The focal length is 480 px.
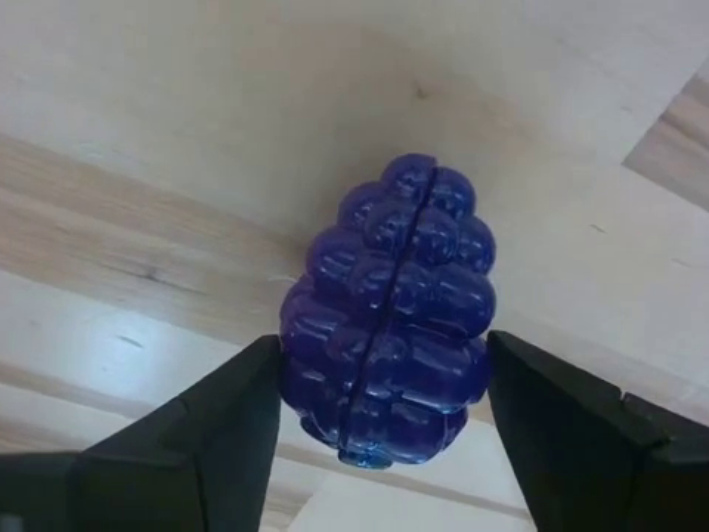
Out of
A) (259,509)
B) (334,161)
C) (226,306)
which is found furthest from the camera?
(226,306)

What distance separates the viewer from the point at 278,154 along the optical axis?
4.25 inches

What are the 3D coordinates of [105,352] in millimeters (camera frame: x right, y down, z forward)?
(-72, 25, 137)

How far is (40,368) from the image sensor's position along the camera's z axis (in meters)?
0.14

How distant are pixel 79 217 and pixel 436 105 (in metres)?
0.09

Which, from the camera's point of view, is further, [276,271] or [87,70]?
[276,271]

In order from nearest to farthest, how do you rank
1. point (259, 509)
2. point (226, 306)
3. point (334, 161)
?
point (259, 509) → point (334, 161) → point (226, 306)

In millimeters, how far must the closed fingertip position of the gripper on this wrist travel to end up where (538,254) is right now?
50

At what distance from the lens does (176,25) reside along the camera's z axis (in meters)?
0.09

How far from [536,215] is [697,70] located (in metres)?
0.04

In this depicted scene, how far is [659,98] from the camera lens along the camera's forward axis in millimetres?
106

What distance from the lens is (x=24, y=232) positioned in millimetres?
115

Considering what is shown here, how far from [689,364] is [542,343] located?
50 mm

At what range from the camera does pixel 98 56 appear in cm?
9.5

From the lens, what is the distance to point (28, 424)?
151 mm

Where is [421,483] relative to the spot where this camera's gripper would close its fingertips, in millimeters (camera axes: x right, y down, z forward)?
(18, 62, 70)

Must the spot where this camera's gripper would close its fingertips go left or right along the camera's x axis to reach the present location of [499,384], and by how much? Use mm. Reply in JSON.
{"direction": "right", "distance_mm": 22}

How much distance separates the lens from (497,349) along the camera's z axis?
9.9 centimetres

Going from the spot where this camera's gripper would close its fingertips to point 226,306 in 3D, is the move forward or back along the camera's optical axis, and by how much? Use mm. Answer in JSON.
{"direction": "forward", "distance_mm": 21}

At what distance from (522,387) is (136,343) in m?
0.10

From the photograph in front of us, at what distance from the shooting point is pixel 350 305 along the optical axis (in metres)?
0.09

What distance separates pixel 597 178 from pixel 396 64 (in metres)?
0.06

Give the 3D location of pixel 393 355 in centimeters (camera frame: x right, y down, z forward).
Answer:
(0.7, 1.6, 8.7)

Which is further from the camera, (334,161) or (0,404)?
(0,404)

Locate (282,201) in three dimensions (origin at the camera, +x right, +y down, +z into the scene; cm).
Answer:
(-1.7, -1.5, 11.4)

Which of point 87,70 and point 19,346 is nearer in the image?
point 87,70

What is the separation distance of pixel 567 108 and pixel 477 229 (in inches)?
1.42
